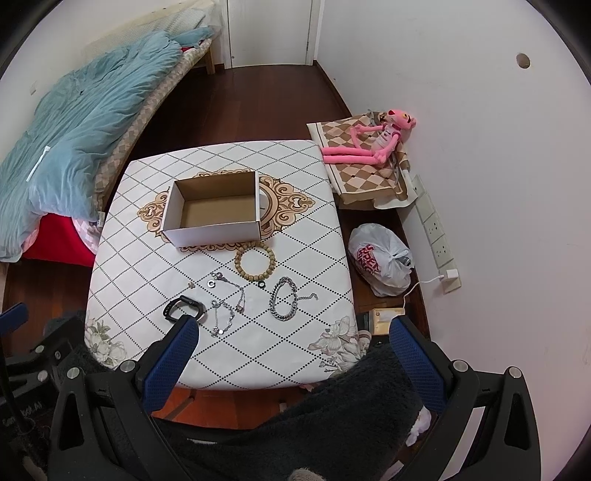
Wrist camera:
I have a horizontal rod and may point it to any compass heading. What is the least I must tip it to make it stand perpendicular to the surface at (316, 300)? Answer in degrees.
90 deg
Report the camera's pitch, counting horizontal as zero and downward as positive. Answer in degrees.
62 deg
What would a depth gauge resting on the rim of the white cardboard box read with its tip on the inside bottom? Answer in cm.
6.9 cm
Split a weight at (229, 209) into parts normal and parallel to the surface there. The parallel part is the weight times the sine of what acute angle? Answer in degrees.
1 deg
